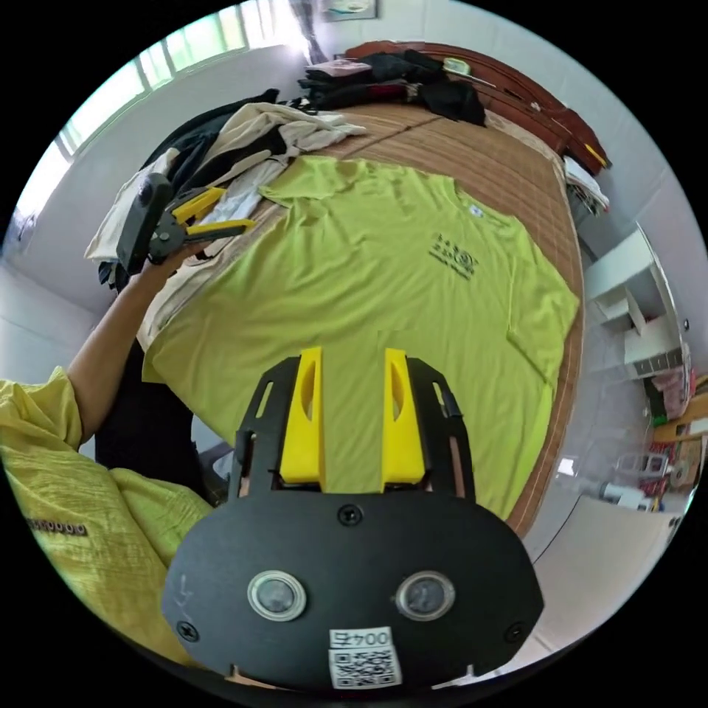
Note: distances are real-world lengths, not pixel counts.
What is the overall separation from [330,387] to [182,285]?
356 mm

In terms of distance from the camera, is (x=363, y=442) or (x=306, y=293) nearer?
(x=363, y=442)

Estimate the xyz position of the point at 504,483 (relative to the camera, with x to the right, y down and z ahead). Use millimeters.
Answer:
(236, 194, 244)

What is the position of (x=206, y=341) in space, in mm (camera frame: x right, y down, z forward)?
(-239, -31, 282)

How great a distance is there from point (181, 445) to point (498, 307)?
68.6 cm

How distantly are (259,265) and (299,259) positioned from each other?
2.93 inches

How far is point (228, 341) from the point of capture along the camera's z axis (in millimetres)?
284

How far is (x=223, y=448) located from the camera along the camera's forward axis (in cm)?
50.9

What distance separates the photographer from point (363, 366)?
29.1 centimetres

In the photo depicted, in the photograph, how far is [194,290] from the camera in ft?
0.998

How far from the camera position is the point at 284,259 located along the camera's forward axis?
0.333 metres

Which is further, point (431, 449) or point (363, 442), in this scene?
point (363, 442)

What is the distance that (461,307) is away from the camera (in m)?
0.323

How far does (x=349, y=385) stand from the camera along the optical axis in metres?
0.282

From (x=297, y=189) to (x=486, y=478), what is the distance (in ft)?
2.238

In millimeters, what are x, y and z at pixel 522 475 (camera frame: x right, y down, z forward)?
(278, 191, 247)

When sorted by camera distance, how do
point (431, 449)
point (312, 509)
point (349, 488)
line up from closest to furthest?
point (312, 509) → point (431, 449) → point (349, 488)

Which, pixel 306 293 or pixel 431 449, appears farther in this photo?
pixel 306 293

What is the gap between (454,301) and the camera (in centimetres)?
32.5

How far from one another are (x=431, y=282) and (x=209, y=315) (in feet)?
1.257

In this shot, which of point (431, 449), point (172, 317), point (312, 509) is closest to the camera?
point (312, 509)

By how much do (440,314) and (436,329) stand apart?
0.028 meters

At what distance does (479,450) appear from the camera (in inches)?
10.41
